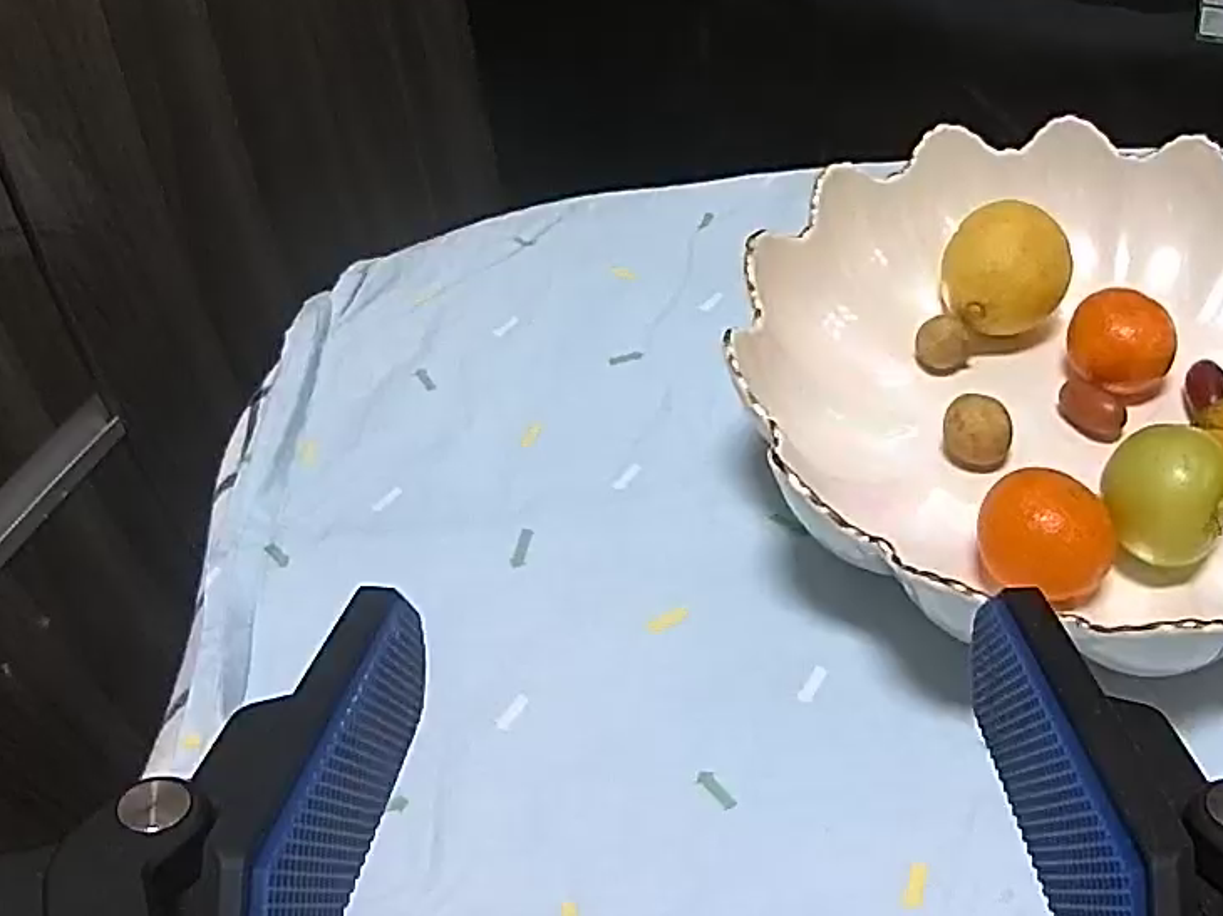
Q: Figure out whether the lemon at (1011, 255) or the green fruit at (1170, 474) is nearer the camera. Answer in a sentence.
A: Comparing the green fruit at (1170, 474) and the lemon at (1011, 255), the smaller distance from the camera belongs to the green fruit.
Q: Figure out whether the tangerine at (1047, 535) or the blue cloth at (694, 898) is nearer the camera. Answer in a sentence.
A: Comparing the blue cloth at (694, 898) and the tangerine at (1047, 535), the smaller distance from the camera belongs to the blue cloth.
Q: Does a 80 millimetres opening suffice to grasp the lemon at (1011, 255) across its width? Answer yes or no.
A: Yes
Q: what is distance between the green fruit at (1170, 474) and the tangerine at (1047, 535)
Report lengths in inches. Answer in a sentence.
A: The straight-line distance between the green fruit at (1170, 474) and the tangerine at (1047, 535) is 1.8 inches.
